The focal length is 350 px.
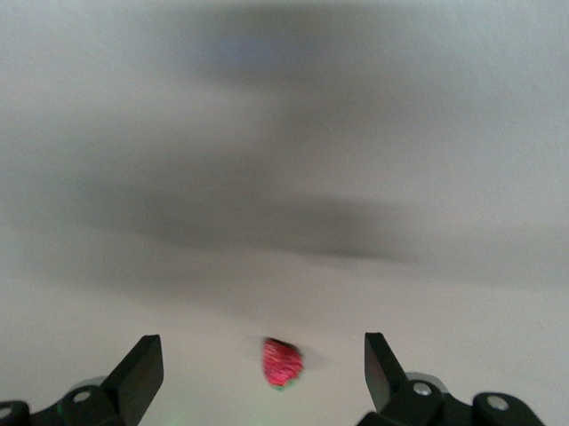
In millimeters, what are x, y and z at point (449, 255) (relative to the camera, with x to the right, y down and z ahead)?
(100, 25, 210)

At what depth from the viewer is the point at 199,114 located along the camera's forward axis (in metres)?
0.195

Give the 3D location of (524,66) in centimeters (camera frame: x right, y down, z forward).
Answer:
(10.7, -6.7, 15.4)

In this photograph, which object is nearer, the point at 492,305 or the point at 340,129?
the point at 340,129

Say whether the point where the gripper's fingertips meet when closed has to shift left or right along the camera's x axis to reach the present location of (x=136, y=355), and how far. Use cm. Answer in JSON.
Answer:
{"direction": "left", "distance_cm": 4.6}

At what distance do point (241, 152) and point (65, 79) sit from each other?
0.368ft

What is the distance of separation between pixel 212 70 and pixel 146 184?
9.0 centimetres

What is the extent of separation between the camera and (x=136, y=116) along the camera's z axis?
0.203 m

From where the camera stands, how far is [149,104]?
0.198 metres

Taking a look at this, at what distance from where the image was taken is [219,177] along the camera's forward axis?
0.700ft

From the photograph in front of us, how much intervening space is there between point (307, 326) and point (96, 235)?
0.574ft

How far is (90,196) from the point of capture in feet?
0.792

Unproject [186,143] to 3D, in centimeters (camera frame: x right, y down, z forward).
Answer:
(-6.0, -4.3, 20.6)

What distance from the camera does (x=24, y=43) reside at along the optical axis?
0.194m

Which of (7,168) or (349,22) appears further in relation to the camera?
(7,168)

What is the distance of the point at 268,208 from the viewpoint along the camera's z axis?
21.8cm

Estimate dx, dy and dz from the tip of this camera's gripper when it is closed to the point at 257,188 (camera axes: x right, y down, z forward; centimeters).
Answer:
(-0.7, -7.6, 4.9)

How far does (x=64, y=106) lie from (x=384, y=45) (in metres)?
0.189

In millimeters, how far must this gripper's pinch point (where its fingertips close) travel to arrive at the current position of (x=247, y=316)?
112

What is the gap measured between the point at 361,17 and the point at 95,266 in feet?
0.859

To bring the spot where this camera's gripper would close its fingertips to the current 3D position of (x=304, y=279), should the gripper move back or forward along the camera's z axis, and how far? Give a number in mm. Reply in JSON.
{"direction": "forward", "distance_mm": 77}

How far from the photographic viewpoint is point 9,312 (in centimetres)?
33.8

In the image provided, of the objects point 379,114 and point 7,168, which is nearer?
point 379,114

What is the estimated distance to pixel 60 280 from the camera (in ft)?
0.973

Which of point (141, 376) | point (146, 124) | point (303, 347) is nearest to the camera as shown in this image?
point (141, 376)

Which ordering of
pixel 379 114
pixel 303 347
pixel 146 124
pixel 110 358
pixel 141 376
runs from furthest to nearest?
pixel 110 358, pixel 303 347, pixel 146 124, pixel 379 114, pixel 141 376

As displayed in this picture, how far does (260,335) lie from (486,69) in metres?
0.237
